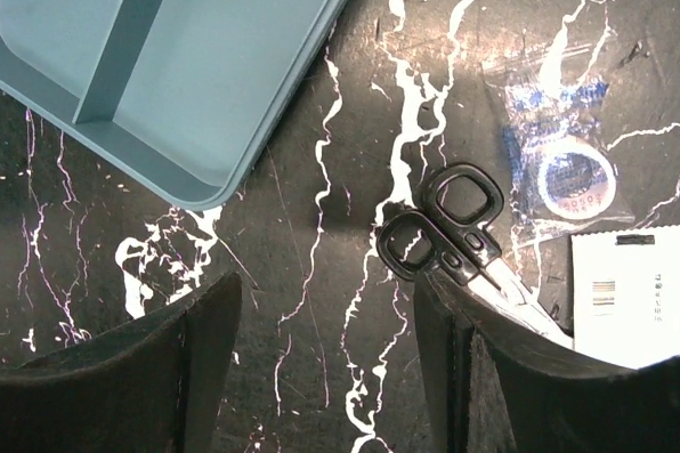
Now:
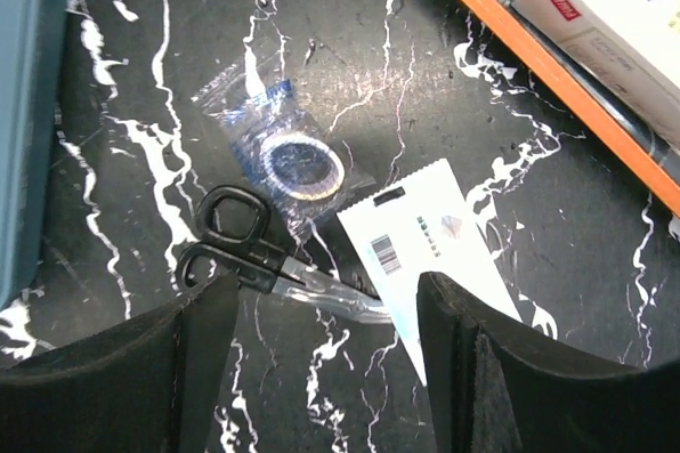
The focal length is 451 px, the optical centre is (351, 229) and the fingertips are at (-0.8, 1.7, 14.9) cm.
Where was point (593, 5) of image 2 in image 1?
out of view
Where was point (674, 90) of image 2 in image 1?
out of view
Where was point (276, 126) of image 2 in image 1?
[573, 130]
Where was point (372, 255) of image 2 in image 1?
[588, 292]
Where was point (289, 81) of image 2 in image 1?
[608, 85]
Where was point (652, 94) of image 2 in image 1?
out of view
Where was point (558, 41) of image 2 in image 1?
out of view
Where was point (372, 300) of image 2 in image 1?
[562, 334]
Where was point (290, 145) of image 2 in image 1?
[578, 156]
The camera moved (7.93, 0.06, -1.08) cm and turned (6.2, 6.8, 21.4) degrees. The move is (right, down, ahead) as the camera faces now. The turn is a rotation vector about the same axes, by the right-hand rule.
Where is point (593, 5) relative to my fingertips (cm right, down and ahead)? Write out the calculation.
Match in image 1: out of view, so can't triangulate
Depth ≈ 15.4 cm
Right of the camera ≈ 8.4 cm
Down from the camera ≈ -7.8 cm
From the fingertips = (right, down, depth) − fingertips = (8.4, -7.8, 15.4) − (-0.8, 1.7, 14.9) = (9.2, -9.5, 0.5) cm
Would closing now pinch that exact spot? no
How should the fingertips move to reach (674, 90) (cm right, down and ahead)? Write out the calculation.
Match in image 1: out of view, so can't triangulate
Depth ≈ 16.2 cm
Right of the camera ≈ 11.8 cm
Down from the camera ≈ -5.0 cm
From the fingertips = (right, down, depth) − fingertips = (11.8, -5.0, 16.2) − (-0.8, 1.7, 14.9) = (12.6, -6.7, 1.3) cm
Would closing now pinch that exact spot? no
